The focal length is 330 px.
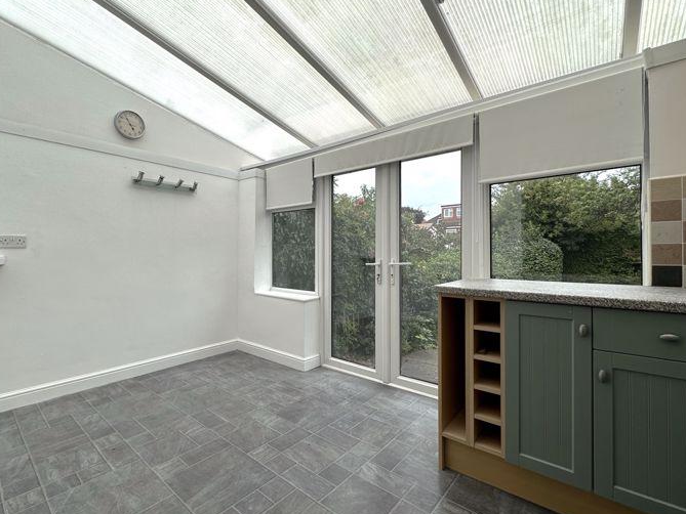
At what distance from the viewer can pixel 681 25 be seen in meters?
1.75

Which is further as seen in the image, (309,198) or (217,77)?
(309,198)

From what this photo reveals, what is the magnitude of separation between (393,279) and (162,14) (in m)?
2.65

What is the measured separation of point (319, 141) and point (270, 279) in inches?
66.6

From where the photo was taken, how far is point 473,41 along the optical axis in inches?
79.3

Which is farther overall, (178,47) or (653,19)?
(178,47)

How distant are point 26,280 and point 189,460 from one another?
1.95 m

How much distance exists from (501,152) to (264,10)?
1.76m

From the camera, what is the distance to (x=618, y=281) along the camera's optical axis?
201 centimetres

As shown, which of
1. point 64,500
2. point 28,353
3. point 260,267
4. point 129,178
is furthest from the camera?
point 260,267

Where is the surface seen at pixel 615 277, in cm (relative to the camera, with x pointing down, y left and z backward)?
(12, -157, -202)

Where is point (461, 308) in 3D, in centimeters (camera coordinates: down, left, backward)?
(32, -72, -208)

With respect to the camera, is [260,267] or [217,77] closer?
[217,77]

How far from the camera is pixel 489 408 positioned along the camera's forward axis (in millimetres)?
1850

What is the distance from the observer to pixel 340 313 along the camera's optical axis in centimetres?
332

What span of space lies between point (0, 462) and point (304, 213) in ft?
9.57

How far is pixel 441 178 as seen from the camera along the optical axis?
105 inches

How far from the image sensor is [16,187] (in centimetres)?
231

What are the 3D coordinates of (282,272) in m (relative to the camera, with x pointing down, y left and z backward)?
(0.18, 0.73, -3.81)

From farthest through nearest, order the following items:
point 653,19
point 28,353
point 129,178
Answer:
point 129,178
point 28,353
point 653,19

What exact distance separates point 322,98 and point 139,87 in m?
1.81

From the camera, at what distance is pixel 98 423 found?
2.15 meters

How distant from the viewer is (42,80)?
2496 millimetres
